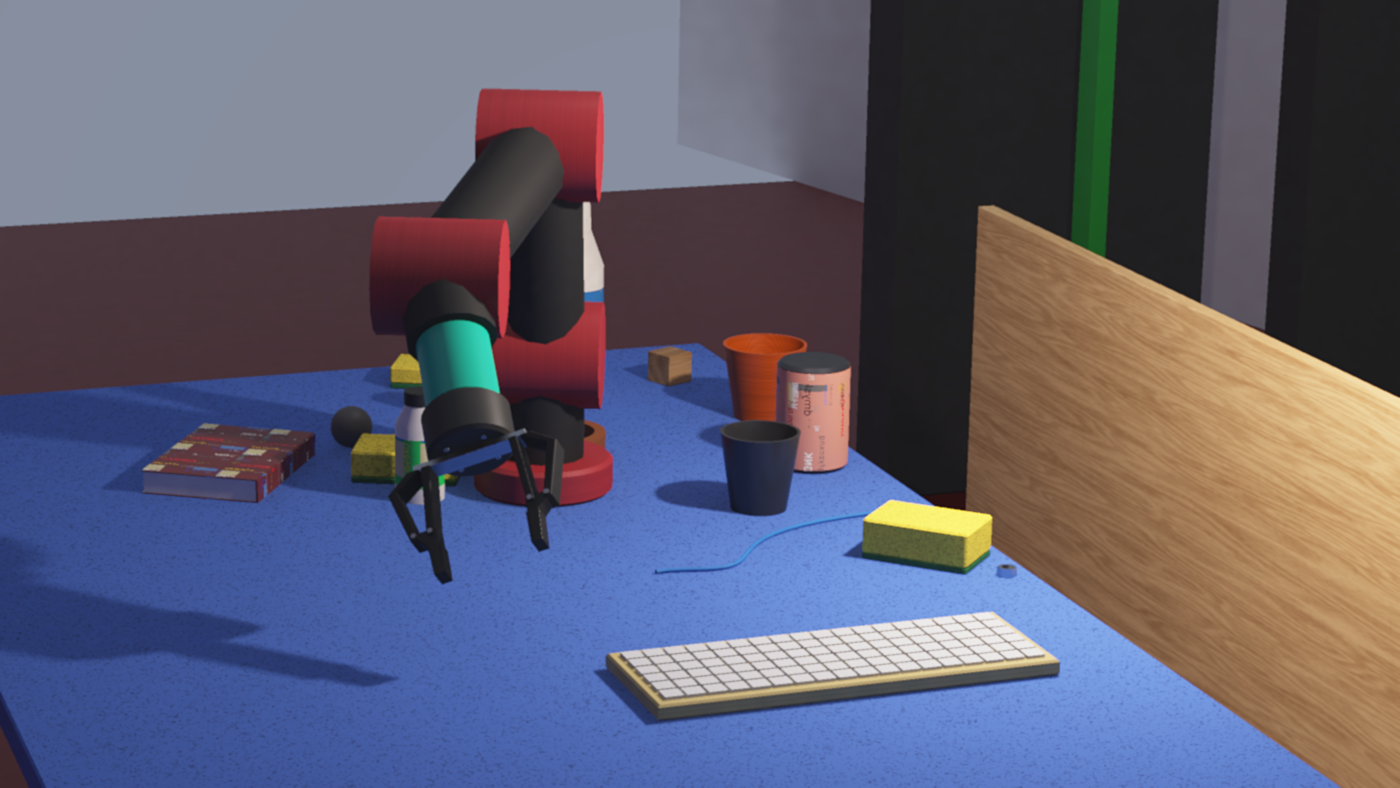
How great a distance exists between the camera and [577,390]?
3.202 m

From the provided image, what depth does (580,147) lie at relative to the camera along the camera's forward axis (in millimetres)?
3074

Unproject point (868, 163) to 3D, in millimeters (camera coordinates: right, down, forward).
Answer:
(287, -392, 5660)

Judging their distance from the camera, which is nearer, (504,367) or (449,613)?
(449,613)

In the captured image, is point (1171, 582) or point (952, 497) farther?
point (952, 497)

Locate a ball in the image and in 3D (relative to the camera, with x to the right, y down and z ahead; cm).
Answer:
[350,425], at (-35.5, 3.2, 337.7)

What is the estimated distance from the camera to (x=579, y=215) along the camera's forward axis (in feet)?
10.327

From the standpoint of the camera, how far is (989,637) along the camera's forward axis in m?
2.827

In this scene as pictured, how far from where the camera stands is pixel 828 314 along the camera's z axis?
695.7 cm

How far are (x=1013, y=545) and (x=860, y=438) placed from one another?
187.5cm

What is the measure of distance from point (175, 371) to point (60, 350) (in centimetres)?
28.6

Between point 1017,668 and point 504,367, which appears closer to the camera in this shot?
point 1017,668

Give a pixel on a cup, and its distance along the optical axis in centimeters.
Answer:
(759, 465), 318.0 centimeters

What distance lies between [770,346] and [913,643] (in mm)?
806

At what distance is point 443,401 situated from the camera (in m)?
2.821

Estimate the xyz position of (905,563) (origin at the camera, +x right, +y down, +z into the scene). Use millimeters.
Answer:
(189, 156, 3063)

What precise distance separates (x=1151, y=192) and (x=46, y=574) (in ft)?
10.150

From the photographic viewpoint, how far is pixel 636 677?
272.5 centimetres

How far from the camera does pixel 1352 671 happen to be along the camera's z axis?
3.215 meters
